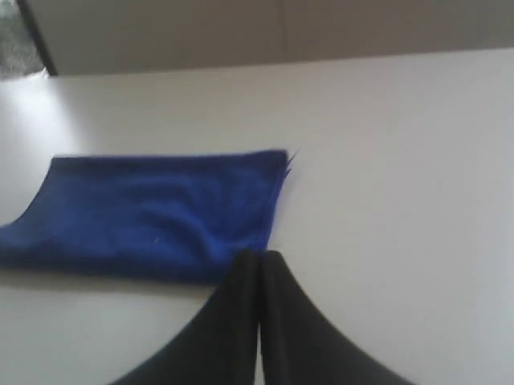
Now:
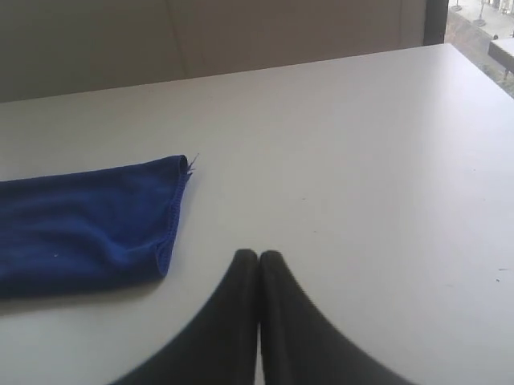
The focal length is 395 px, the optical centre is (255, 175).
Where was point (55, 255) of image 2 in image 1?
[156, 239]
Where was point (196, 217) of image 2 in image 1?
[293, 219]
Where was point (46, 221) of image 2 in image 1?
[150, 203]
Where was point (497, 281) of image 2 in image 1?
out of view
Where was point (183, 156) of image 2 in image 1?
[285, 151]
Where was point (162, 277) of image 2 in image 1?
hidden
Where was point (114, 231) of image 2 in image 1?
[211, 222]
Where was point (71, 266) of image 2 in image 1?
[171, 253]
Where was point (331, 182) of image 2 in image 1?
[449, 199]
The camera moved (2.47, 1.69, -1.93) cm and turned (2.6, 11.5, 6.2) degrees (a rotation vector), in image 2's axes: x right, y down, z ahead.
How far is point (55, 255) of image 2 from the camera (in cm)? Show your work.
Same point in image 1: (156, 239)
Lens distortion: small
Without the rotation = (156, 239) rotated by (-2.6, -11.5, -6.2) degrees = (74, 279)
Shift in y = 279 - 255 = 24 px
Pixels from centre = 279 - 175 = 104 px
Depth = (focal length × move down - pixels from centre × move ahead) / shift = (395 × 1.69 - 104 × (-1.93)) / 24 = (667.55 - (-200.72)) / 24 = 868.27 / 24 = 36.2 cm
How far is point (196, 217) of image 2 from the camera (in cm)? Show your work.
Same point in image 1: (293, 219)
Lens distortion: small
Without the rotation = (293, 219) rotated by (-2.6, -11.5, -6.2) degrees = (219, 237)
Shift in x = 219 - 196 = 23 px
Pixels from centre = 219 - 255 = -36 px
Depth = (focal length × move right - pixels from centre × move ahead) / shift = (395 × 2.47 - (-36) × (-1.93)) / 23 = (975.65 - 69.48) / 23 = 906.17 / 23 = 39.4 cm
